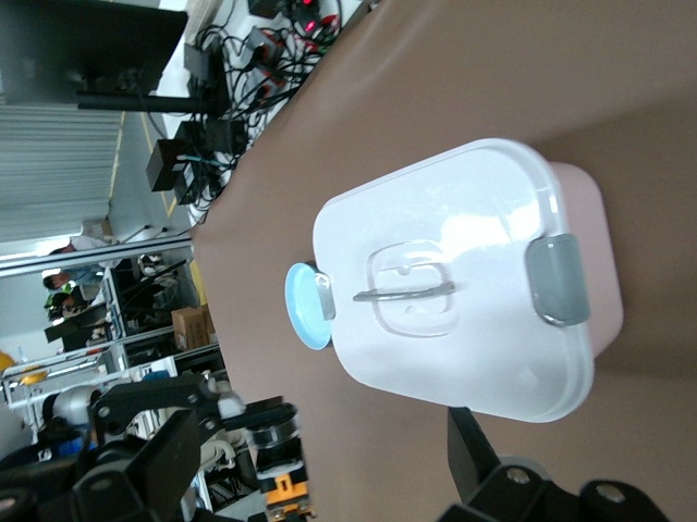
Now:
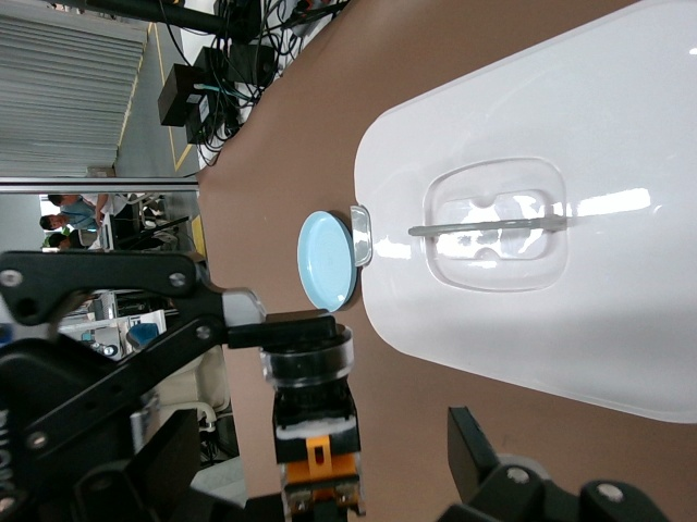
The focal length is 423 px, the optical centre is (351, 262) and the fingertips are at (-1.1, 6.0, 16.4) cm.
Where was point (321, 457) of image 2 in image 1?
[286, 486]
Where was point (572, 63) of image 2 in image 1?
[440, 179]
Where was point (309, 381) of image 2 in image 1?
[274, 443]
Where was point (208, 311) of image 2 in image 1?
[211, 412]
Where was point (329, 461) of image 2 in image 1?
[290, 488]
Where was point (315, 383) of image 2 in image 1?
[278, 444]
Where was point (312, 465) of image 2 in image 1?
[280, 492]
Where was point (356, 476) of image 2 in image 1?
[307, 495]
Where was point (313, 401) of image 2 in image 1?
[277, 454]
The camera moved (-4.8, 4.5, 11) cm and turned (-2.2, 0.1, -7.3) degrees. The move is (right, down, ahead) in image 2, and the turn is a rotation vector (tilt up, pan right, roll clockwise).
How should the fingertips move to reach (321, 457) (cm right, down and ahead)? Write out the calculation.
Same point in image 1: (286, 486)
Lens distortion: small
Corrected for the turn = (286, 486) rotated by (2.2, -0.1, 7.3) degrees = (260, 456)
Disparity in x = 260 − 321 = -61 px
Pixels from centre = 260 − 351 = -91 px
Depth = (focal length × move right − pixels from centre × move ahead) / disparity = (423 × (-4.8) − (-91) × 11) / (-61) = (-2030.4 − (-1001)) / (-61) = -1029.4 / (-61) = 16.9 cm
Right of the camera = (x − centre x) × depth / focal length = (321 − 351) × 16.9 / 423 = -1.2 cm
Down from the camera = (y − centre y) × depth / focal length = (457 − 262) × 16.9 / 423 = 7.8 cm
From the fingertips = (right, down, depth) − fingertips = (-1.2, 7.8, 16.9) − (-1.1, 6.0, 16.4) = (-0.1, 1.8, 0.5) cm
If I closed now, would that point be between the fingertips? no
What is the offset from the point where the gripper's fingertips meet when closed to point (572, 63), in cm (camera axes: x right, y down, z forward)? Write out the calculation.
Same point in image 1: (440, 179)
Lens distortion: small
Corrected for the turn = (440, 179) rotated by (2.2, -0.1, 7.3) degrees = (451, 174)
Disparity in x = 451 − 572 = -121 px
Pixels from centre = 451 − 351 = 100 px
Depth = (focal length × move right − pixels from centre × move ahead) / disparity = (423 × (-4.8) − 100 × 11) / (-121) = (-2030.4 − 1100) / (-121) = -3130.4 / (-121) = 25.9 cm
Right of the camera ≈ 13.7 cm
Down from the camera ≈ -12.4 cm
From the fingertips = (right, down, depth) − fingertips = (13.7, -12.4, 25.9) − (-1.1, 6.0, 16.4) = (14.8, -18.4, 9.5) cm
If I closed now, would that point be between the fingertips? no
